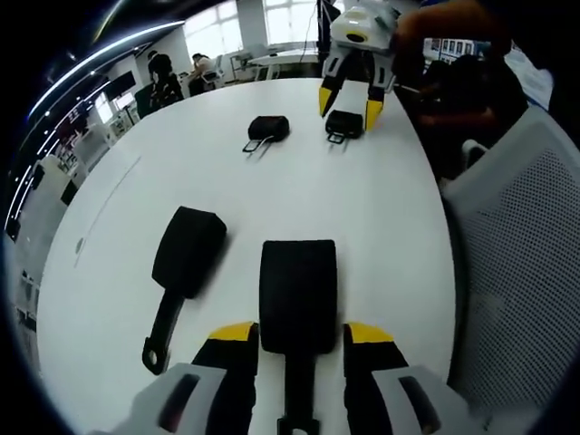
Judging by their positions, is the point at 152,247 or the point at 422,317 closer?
the point at 422,317

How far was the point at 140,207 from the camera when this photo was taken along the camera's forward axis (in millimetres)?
208

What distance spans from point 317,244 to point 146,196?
0.876 ft

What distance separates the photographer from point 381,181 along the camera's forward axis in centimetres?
19.5

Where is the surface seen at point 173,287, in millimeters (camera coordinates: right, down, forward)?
(-100, 46, 125)

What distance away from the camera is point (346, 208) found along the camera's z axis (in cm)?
17.8

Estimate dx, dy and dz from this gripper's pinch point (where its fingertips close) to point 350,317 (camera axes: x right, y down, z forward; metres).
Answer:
(0.034, 0.006, 0.012)

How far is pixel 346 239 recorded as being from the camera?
0.162m

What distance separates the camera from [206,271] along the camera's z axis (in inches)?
5.97

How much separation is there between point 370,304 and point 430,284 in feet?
0.194

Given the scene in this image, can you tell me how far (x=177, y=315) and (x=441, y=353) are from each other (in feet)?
0.742

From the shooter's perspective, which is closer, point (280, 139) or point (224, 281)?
point (224, 281)

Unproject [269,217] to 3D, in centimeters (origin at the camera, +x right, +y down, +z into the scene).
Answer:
(-2.7, -1.2, 17.9)

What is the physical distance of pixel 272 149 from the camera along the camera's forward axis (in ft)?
0.782

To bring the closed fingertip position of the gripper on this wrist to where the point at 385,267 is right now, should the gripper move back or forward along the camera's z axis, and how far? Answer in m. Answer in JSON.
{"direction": "forward", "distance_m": 0.029}

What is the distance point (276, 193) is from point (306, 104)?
24.8 cm

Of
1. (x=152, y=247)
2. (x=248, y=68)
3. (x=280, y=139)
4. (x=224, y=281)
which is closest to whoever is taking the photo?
(x=224, y=281)

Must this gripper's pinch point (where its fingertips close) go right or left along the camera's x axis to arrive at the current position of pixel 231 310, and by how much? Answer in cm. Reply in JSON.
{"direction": "left", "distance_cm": 5.6}

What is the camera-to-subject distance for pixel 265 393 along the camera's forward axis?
0.100m

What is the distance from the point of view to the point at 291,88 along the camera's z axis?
15.73 inches

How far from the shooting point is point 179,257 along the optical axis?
13.1 cm

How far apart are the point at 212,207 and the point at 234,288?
9.5cm

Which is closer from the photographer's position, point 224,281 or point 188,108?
point 224,281

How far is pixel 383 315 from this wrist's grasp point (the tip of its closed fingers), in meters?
0.062

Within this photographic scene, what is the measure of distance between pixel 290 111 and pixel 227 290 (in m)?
0.312

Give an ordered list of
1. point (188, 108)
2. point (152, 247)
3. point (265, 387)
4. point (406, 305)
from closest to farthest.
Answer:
point (265, 387) → point (406, 305) → point (152, 247) → point (188, 108)

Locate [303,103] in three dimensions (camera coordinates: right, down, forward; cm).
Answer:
(0.8, -25.3, 32.5)
